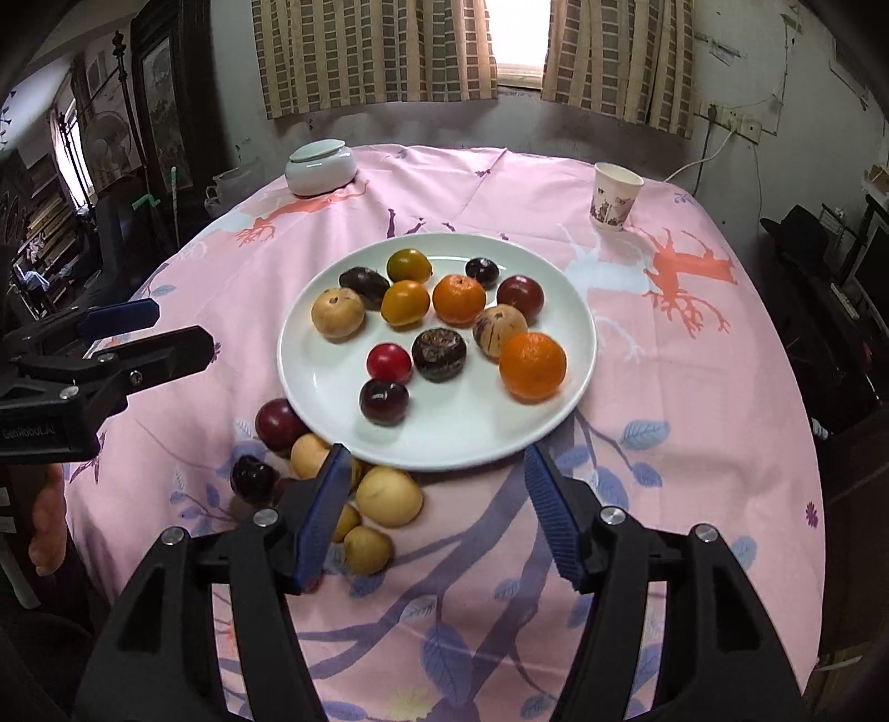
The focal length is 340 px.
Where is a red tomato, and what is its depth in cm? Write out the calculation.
Location: (390, 362)
Opposite edges: (367, 358), (412, 367)
Span in pixels = √((412 − 367)² + (367 − 358)²) = 46 px
Real span ≈ 3.3 cm
Depth = focal length × real span / span in pixels = 340 × 3.3 / 46 = 24.4 cm
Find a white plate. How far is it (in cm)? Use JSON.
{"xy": [464, 422], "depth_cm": 23.5}
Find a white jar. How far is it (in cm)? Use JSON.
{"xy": [322, 166], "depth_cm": 50.7}
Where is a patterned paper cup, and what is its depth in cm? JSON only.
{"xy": [618, 186], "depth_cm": 35.6}
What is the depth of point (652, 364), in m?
0.256
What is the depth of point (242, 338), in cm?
31.1
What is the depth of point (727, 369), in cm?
23.8
